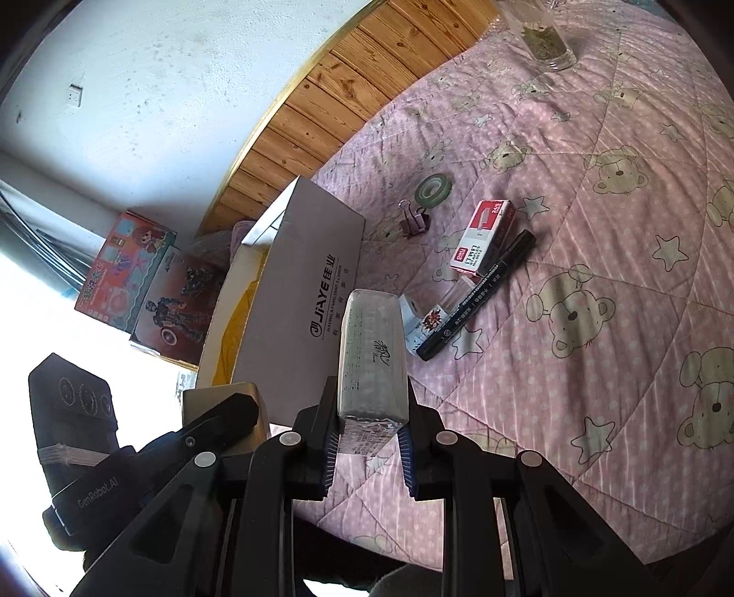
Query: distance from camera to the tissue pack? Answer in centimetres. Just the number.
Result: 9.9
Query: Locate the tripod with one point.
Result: not in this picture
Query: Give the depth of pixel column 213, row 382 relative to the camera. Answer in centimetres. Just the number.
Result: 40.4
